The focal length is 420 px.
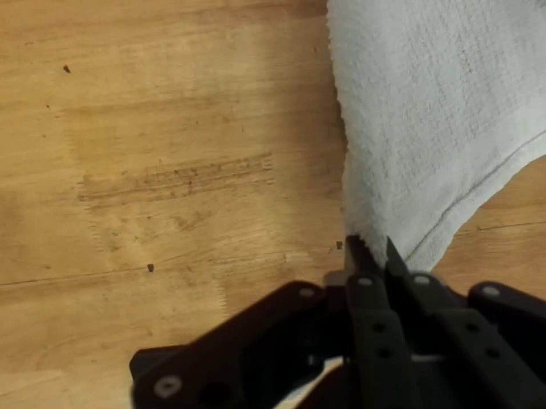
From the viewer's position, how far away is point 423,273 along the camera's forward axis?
12.9 centimetres

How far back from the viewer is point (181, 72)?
0.264 metres

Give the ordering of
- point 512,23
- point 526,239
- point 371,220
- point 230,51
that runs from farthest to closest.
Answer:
point 526,239 → point 230,51 → point 512,23 → point 371,220

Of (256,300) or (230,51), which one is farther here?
(256,300)

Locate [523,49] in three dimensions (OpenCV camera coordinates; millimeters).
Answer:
(136, -84, 221)

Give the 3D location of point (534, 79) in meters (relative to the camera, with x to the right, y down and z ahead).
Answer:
(0.145, -0.069, 0.224)

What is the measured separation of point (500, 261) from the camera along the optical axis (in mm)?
295

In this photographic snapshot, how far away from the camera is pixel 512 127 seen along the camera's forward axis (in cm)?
22.4

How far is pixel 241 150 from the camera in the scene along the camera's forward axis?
10.92 inches

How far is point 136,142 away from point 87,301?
133 millimetres

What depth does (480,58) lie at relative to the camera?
21.7cm

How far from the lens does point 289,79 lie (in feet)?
0.854

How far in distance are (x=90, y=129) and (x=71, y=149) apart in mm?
20

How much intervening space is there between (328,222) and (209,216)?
8.4cm

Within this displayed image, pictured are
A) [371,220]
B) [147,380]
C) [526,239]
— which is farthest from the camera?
[526,239]

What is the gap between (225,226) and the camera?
11.66 inches

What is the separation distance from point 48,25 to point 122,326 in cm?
21.6

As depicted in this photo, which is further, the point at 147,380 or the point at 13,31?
the point at 13,31

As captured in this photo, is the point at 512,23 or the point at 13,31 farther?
the point at 13,31

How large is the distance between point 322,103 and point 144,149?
0.120 metres

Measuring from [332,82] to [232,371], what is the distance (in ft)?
0.683

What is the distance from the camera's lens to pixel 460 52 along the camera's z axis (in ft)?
0.705

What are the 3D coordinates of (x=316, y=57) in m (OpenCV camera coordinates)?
(0.027, -0.090, 0.256)
